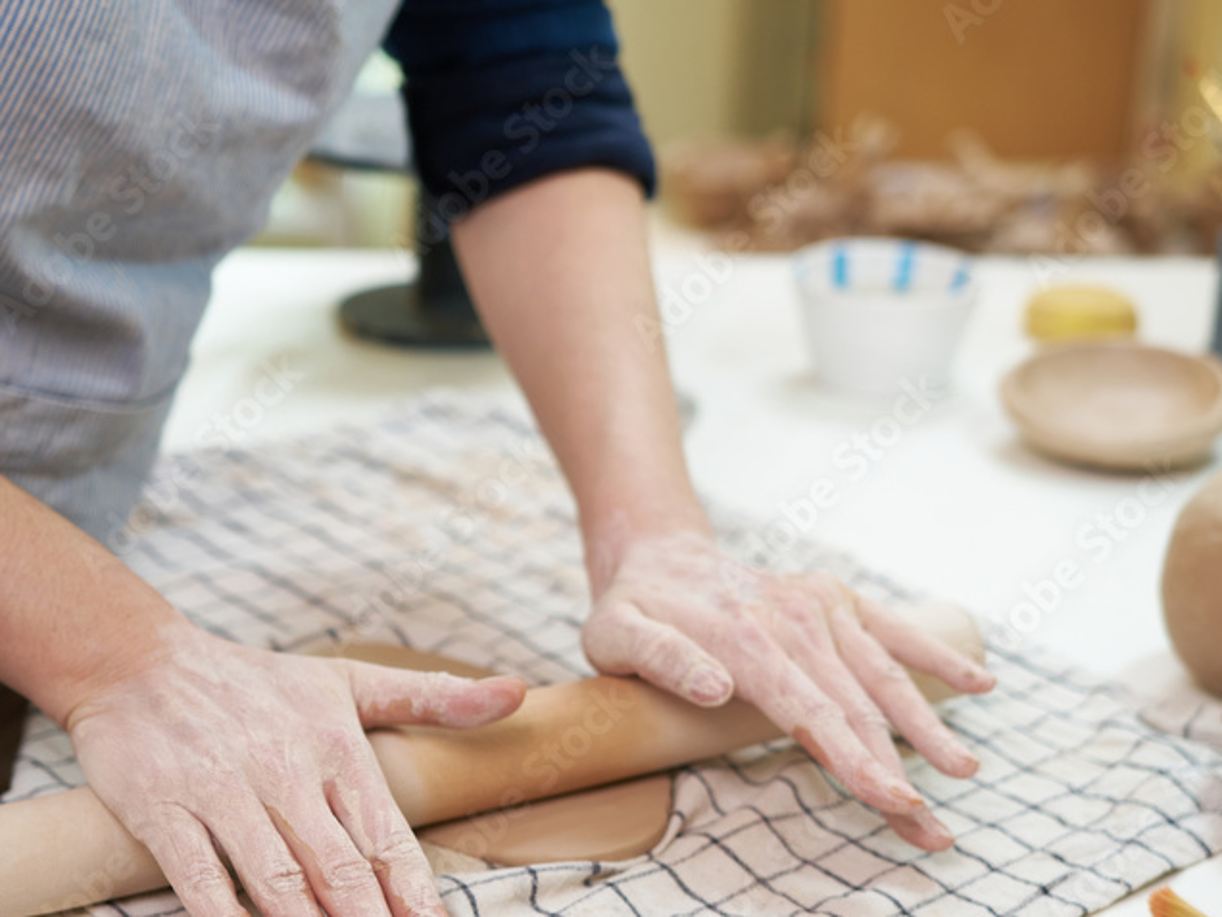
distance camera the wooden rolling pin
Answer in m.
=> 0.783
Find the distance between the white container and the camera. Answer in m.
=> 1.232
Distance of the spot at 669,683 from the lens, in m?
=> 0.821
